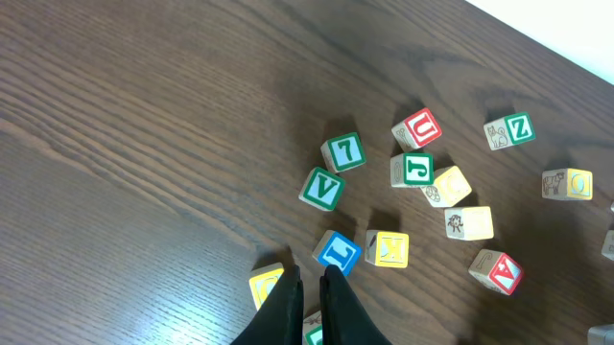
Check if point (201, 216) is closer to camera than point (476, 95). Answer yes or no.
yes
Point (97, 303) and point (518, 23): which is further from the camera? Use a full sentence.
As for point (97, 303) and point (518, 23), the farther away is point (518, 23).
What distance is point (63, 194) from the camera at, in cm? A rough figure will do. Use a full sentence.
Point (63, 194) appears at a camera distance of 27 cm.
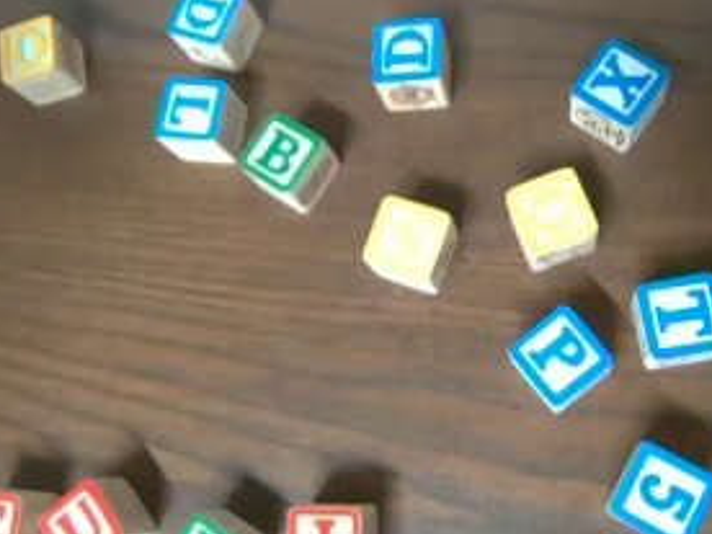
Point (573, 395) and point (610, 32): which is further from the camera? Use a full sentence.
As for point (573, 395) and point (610, 32), the farther away is point (610, 32).
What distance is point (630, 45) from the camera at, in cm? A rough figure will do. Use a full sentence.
Point (630, 45) appears at a camera distance of 37 cm.
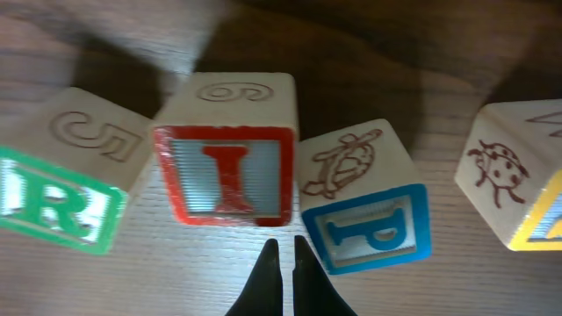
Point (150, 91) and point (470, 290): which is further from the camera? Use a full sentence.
As for point (150, 91) and point (470, 290), the farther away is point (470, 290).
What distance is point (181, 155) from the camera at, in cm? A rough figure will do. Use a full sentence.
Point (181, 155) appears at a camera distance of 6 cm.
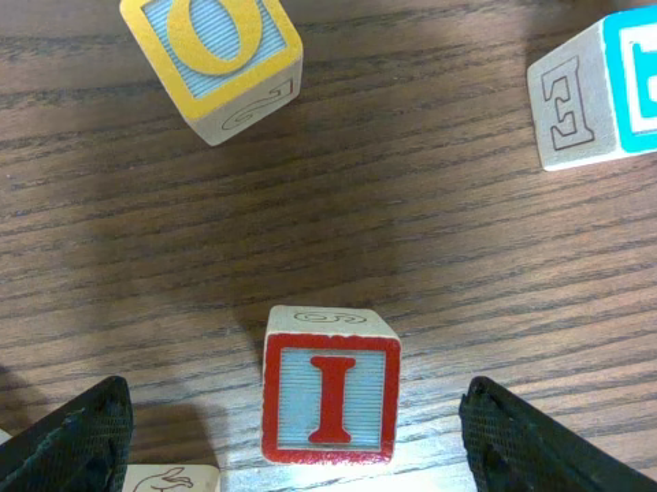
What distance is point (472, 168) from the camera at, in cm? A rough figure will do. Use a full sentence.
Point (472, 168) appears at a camera distance of 13 cm.
